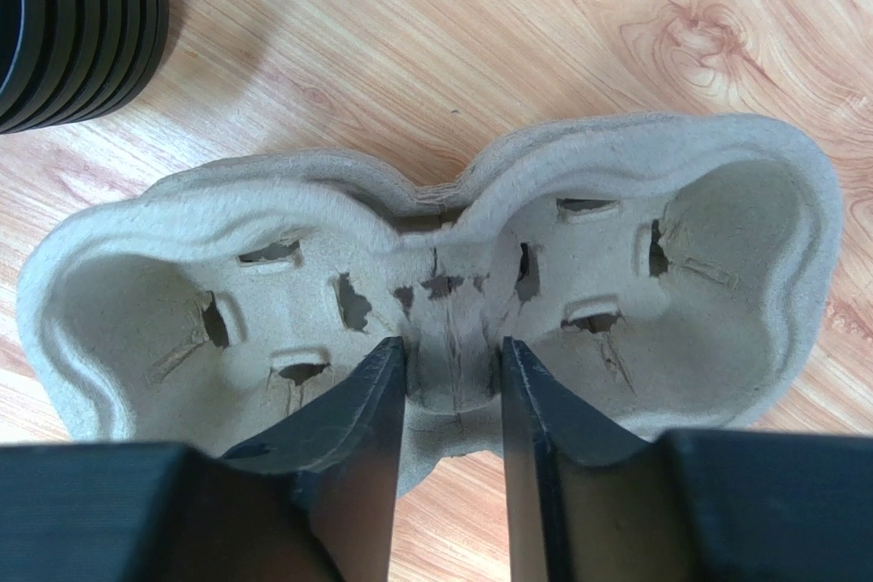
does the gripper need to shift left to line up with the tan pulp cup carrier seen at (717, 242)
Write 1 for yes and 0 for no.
0
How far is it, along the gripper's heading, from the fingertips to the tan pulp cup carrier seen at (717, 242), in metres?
0.032 metres.
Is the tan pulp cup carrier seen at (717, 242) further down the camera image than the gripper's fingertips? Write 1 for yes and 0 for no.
0.
